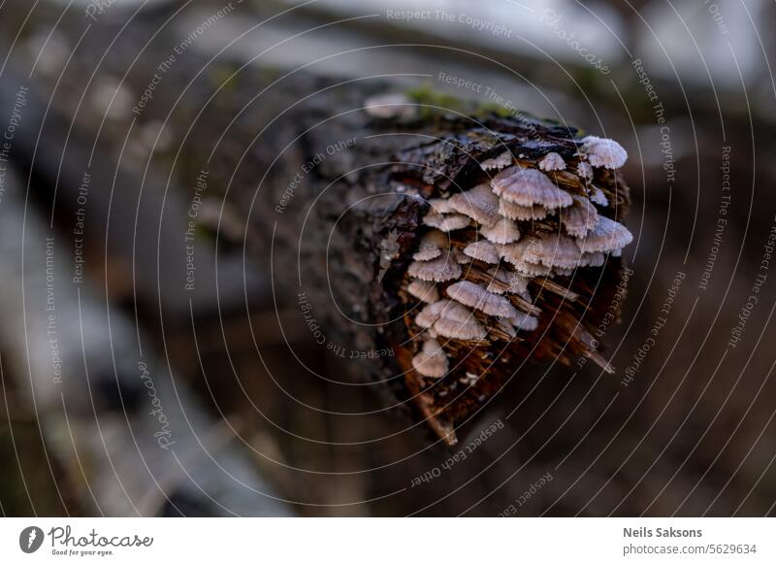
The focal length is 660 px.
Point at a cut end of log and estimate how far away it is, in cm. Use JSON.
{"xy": [505, 262], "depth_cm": 17.8}
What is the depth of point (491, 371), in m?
0.19
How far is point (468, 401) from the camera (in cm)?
19.9
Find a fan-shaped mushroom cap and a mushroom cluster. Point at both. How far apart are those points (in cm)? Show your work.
Fan-shaped mushroom cap: pixel (529, 188), depth ≈ 16.8 cm
Mushroom cluster: pixel (508, 248), depth ≈ 17.6 cm
Difference in the image plane ≈ 1.5 cm
Depth difference = 17.6 - 16.8 = 0.8 cm
Distance = √(difference in the image plane² + depth difference²) = √(1.5² + 0.8²) = 1.7 cm
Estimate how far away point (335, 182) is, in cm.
22.5
